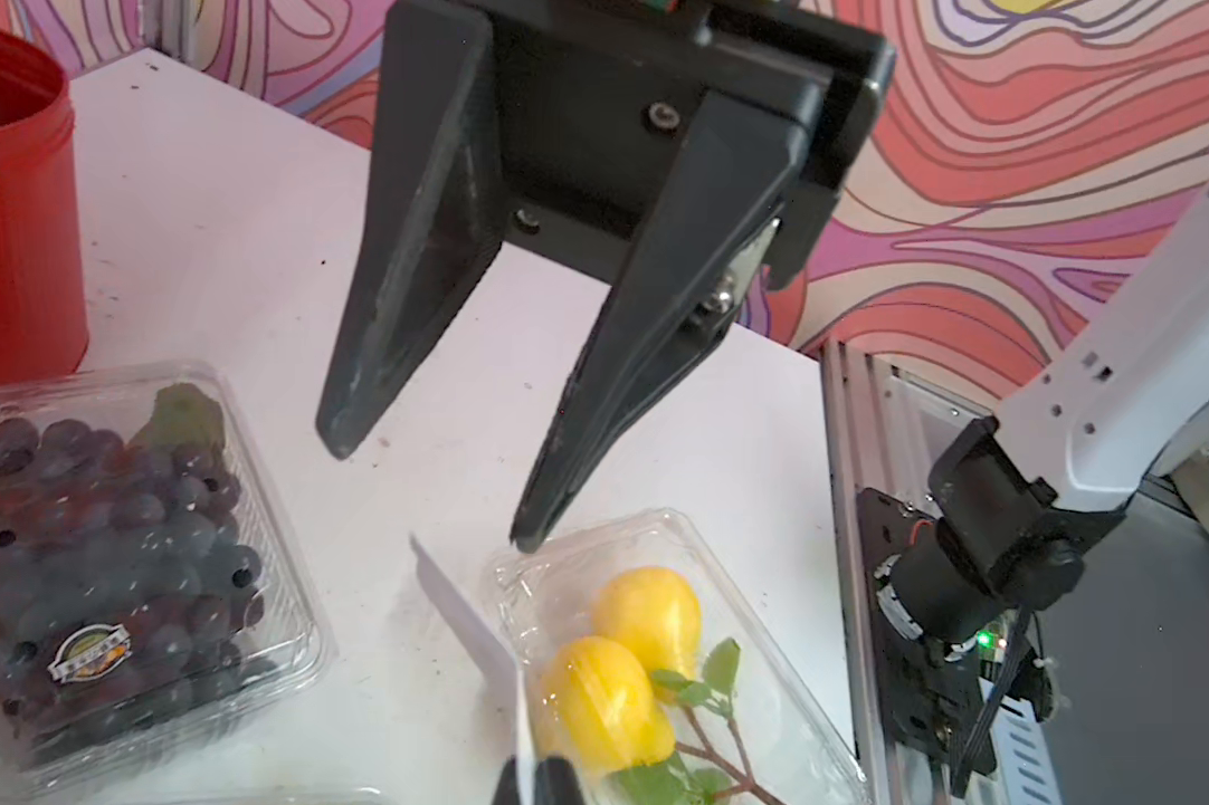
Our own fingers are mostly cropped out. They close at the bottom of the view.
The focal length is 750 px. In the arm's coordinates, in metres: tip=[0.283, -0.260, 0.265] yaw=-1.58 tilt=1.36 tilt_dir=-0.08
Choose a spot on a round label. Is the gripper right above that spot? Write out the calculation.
Round label: at (89, 652)
Spot straight below the gripper: below the image
Gap right in the image: about -0.106 m
Gap up in the image: about 0.108 m
Image right, in the arm's axes = (cos(yaw), sin(yaw)) = (cos(-1.58), sin(-1.58)) = (-0.009, -1.000)
Image up, in the arm's axes = (-sin(yaw), cos(yaw)) = (1.000, -0.009)
Move = gap right * image right + gap up * image up = -0.106 * (-0.009, -1.000) + 0.108 * (1.000, -0.009) = (0.109, 0.105) m
New position = tip + move = (0.283, -0.260) + (0.109, 0.105) = (0.392, -0.155) m
Distance to move = sqrt(0.109^2 + 0.105^2) = 0.151 m
Lined up (within 0.02 m)? 0.151 >= 0.02, so no
